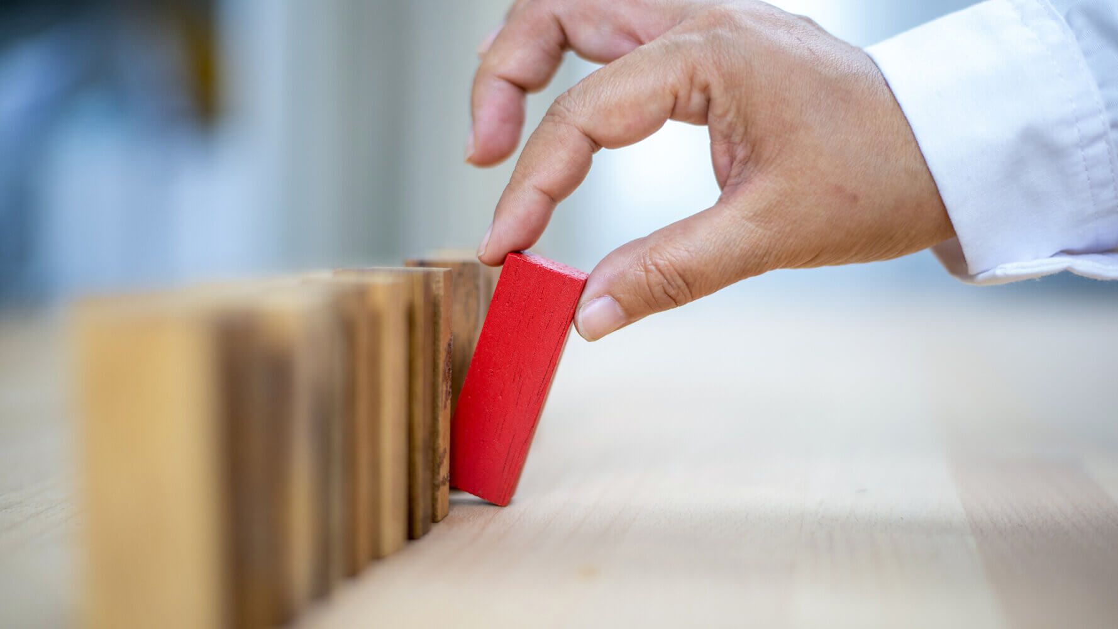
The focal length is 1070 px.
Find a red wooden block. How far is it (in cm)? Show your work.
Pixel: (511, 374)
Edge pixels: (475, 495), (547, 260)
Span in the image = √((547 - 475)² + (495 - 260)²) = 246 px
True span ≈ 7.4 cm
Depth = focal length × true span / span in the image = 1070 × 7.4 / 246 = 32.2 cm
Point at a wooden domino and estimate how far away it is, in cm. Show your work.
Pixel: (373, 412)
Edge pixels: (371, 273), (376, 558)
Span in the image = √((376 - 371)² + (558 - 273)²) = 285 px
True span ≈ 7.2 cm
Depth = focal length × true span / span in the image = 1070 × 7.2 / 285 = 27.0 cm
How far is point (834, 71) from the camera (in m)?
0.341
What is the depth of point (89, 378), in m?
0.213
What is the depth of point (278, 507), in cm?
23.6
